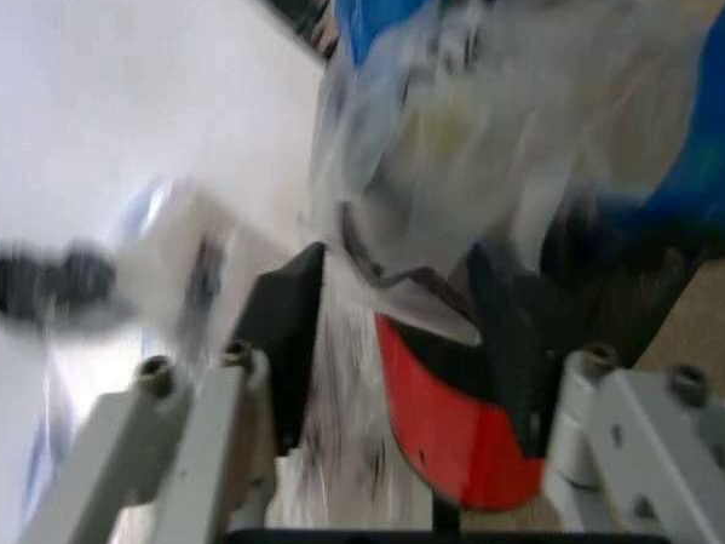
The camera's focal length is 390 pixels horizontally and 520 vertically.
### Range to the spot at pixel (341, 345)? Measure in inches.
20.1 inches

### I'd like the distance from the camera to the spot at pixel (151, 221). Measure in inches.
18.3 inches

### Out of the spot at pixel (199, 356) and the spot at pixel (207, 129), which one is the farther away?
The spot at pixel (207, 129)

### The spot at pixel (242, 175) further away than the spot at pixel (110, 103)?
Yes

